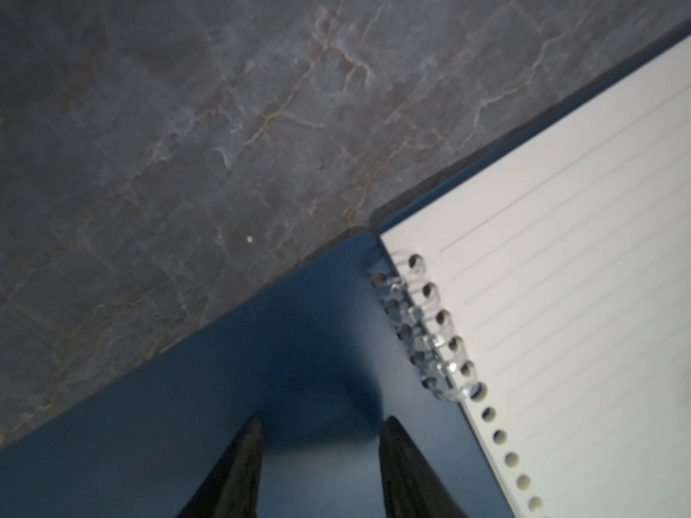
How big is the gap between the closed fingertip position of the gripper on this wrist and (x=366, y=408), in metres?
0.016

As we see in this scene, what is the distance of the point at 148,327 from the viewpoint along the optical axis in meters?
0.084

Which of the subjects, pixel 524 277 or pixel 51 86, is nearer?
pixel 51 86

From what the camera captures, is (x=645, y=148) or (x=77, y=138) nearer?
(x=77, y=138)

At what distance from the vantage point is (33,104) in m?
0.072

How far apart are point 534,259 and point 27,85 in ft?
0.518

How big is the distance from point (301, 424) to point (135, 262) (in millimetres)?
72

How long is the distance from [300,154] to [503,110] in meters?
0.066

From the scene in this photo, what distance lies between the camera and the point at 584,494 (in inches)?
4.77

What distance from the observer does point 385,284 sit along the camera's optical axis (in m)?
0.096

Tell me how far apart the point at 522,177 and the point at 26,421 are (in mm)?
172

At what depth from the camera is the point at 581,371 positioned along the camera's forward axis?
113 millimetres

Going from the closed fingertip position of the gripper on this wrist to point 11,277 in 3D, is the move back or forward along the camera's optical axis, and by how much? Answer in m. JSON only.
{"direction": "back", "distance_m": 0.019}

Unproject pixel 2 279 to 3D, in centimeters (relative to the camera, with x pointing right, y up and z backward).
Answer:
(-9.8, -0.6, -7.5)

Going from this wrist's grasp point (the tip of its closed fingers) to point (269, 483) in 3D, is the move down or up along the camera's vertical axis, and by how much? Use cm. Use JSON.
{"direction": "down", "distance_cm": 2.1}

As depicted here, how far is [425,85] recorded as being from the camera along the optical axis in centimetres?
9.1

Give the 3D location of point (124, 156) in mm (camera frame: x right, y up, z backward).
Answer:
(-63, 27, -78)

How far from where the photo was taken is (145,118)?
7.8cm

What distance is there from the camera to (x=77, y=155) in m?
0.075

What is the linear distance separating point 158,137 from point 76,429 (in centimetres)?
8.8

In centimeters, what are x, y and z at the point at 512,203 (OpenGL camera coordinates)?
(5.4, 1.7, -10.0)

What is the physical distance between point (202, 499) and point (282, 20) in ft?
0.374

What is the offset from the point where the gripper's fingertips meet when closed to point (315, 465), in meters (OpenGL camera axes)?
(-0.003, -0.016, -0.006)

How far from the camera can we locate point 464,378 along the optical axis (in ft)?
0.335
